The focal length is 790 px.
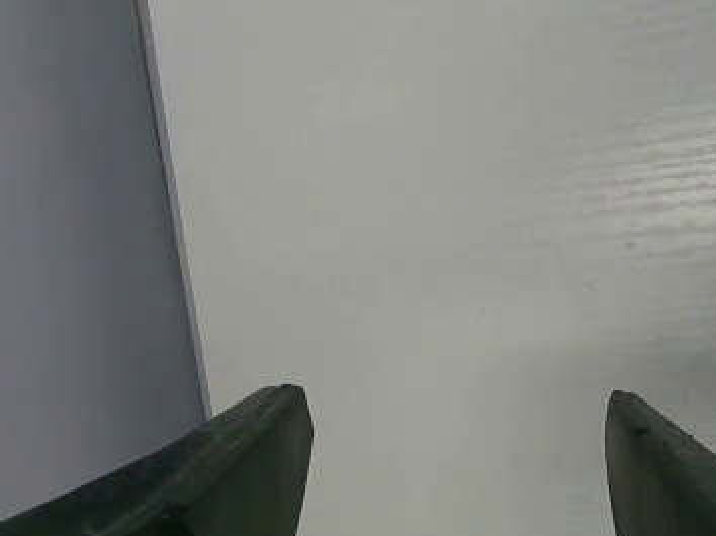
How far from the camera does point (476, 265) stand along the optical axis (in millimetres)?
286

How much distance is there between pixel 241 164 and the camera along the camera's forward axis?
0.345 m

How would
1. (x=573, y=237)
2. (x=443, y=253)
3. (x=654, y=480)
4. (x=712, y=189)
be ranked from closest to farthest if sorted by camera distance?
1. (x=654, y=480)
2. (x=712, y=189)
3. (x=573, y=237)
4. (x=443, y=253)

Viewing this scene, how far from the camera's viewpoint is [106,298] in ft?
1.221

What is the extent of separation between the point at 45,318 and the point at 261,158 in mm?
111

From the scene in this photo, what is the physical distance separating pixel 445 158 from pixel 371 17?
0.205 ft

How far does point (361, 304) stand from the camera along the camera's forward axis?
1.035ft

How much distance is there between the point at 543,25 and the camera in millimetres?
267

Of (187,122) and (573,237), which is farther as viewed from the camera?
(187,122)

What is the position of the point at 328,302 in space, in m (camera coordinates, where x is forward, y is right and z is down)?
(0.324, -0.011, 0.014)

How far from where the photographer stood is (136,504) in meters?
0.091

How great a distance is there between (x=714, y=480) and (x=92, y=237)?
325 mm

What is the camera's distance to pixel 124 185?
38.9 centimetres

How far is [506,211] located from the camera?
27.8cm

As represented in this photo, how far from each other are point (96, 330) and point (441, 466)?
0.167 meters

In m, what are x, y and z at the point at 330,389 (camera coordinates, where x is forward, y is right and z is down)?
(0.326, -0.011, 0.050)

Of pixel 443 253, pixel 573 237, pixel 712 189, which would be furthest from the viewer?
pixel 443 253

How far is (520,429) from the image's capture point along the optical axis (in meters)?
0.279

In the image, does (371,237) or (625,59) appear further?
(371,237)

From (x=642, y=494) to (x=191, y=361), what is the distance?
1.059ft

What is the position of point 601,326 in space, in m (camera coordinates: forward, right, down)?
(0.260, 0.083, 0.020)

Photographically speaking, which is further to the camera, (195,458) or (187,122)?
(187,122)

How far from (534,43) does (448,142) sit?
0.153ft
